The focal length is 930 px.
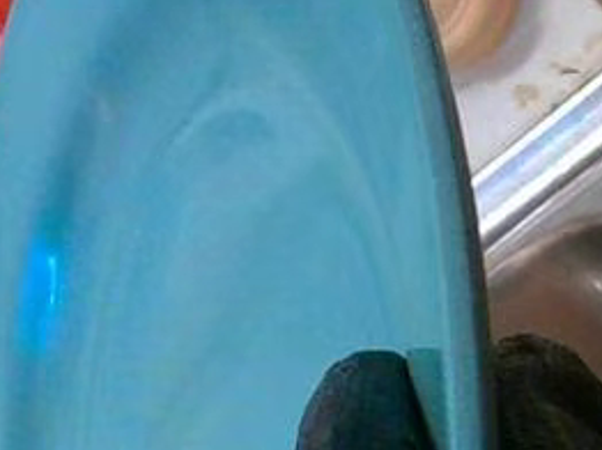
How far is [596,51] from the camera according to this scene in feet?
1.757

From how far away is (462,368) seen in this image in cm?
6.8

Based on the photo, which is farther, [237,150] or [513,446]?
[237,150]

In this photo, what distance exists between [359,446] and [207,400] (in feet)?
0.326

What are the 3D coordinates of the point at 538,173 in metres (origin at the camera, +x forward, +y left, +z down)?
(0.547, -0.142, -0.031)

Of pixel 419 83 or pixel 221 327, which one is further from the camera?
pixel 221 327

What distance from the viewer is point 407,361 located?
0.274 feet

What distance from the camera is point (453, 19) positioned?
53.7 cm

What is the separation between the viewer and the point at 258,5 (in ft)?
0.471

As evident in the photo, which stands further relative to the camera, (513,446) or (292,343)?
(292,343)

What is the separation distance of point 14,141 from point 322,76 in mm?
123

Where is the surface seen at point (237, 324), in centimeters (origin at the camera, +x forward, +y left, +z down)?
(15.8, 1.1, 1.7)

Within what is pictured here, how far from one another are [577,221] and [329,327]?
370 millimetres

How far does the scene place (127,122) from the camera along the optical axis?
0.195m

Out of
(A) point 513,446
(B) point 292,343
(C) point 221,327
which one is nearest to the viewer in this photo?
(A) point 513,446

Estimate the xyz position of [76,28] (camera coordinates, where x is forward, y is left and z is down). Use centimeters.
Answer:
(19.8, 4.7, -4.1)

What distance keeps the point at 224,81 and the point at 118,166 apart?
2.03 inches

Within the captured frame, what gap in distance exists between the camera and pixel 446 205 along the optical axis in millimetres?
71

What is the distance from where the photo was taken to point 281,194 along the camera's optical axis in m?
0.145

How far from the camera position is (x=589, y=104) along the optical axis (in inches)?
20.96

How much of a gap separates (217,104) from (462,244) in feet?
0.327

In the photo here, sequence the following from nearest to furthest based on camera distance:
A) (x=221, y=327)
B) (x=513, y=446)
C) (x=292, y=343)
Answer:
(x=513, y=446)
(x=292, y=343)
(x=221, y=327)

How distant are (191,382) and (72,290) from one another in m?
0.065
